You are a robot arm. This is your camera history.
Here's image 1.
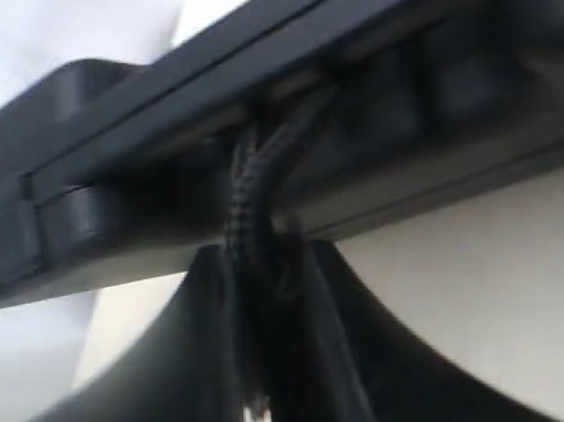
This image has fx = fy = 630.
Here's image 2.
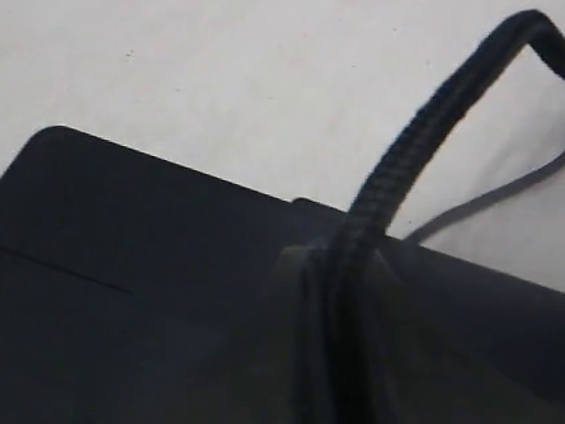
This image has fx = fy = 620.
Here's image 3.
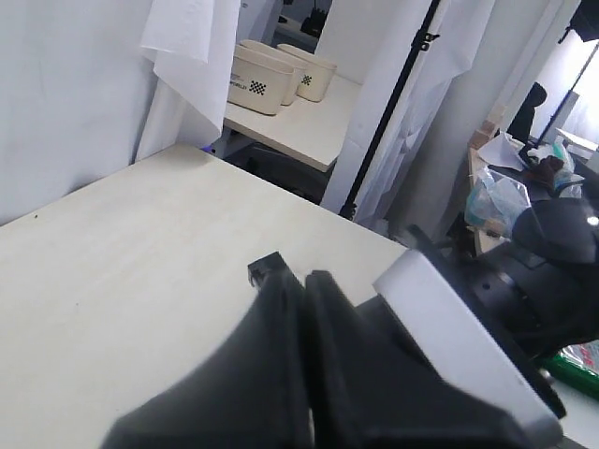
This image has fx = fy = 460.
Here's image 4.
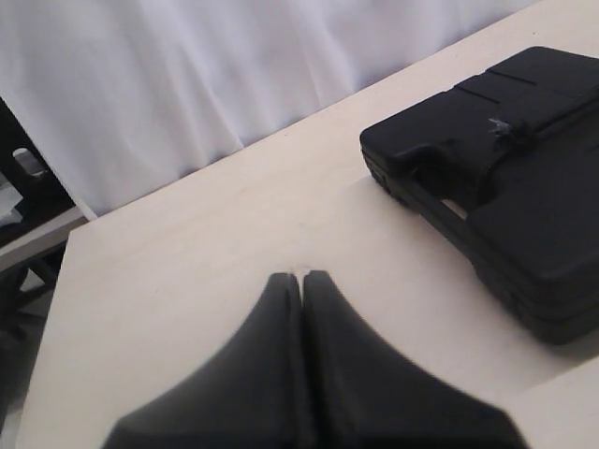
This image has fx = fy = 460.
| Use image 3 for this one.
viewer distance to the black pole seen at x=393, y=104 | 105.8 cm |
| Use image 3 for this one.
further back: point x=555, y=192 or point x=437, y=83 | point x=555, y=192 |
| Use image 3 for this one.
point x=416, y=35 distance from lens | 97.3 cm |
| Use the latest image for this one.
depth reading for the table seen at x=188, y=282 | 45.6 cm |
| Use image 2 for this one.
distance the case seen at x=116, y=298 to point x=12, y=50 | 20.5 cm |
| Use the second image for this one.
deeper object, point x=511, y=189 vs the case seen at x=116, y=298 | point x=511, y=189 |
